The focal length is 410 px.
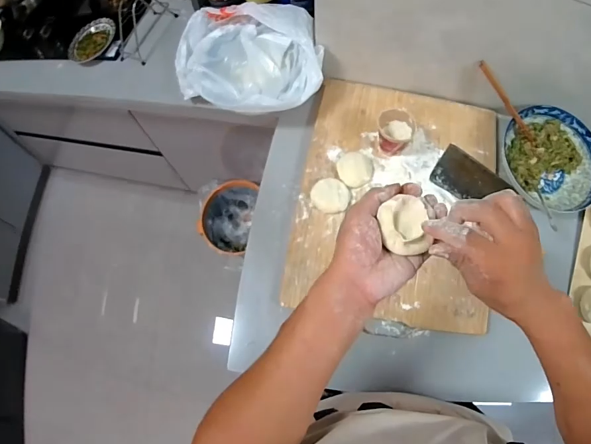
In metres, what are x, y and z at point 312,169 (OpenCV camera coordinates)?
(0.031, -0.096, 0.743)

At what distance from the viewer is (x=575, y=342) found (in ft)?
1.05

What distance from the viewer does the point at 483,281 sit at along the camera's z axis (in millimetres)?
338

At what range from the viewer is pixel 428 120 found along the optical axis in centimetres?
75.9

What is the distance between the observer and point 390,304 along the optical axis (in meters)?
0.66

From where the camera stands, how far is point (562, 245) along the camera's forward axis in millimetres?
663

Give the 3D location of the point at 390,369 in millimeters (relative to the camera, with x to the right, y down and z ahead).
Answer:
(152, 256, 659)

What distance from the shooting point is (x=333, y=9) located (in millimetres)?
628

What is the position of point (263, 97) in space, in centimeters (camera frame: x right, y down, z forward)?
(-6.3, -21.9, 70.7)

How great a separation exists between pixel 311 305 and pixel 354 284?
4.7cm

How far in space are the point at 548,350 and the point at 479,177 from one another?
0.46m

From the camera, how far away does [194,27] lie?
2.625 ft

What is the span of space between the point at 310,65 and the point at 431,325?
51.4 centimetres

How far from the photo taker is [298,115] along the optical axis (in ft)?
2.61

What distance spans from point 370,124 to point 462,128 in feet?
0.61

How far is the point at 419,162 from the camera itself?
0.73 metres
